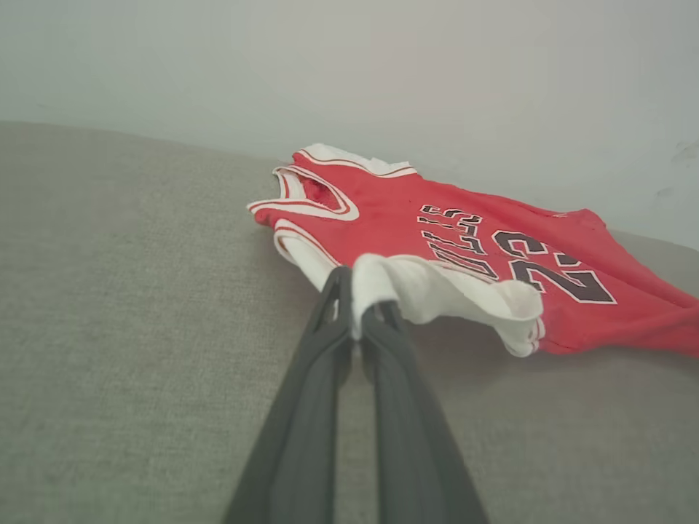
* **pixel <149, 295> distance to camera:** 219 mm
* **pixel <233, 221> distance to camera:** 290 mm
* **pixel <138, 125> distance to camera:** 553 mm
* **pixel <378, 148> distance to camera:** 596 mm
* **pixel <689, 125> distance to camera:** 590 mm
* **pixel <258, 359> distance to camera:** 203 mm
